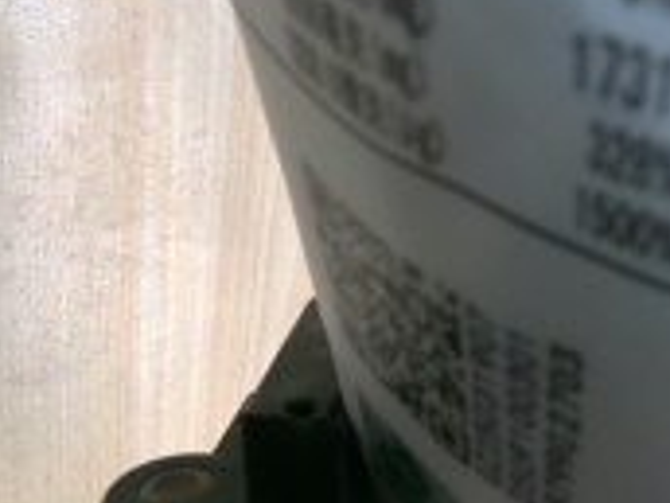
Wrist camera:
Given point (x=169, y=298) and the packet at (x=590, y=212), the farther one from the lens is point (x=169, y=298).
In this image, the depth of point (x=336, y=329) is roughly 0.072 m.
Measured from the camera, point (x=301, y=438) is 0.080 m away.
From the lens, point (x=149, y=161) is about 0.196 m away.
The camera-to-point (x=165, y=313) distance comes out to 0.212 m.
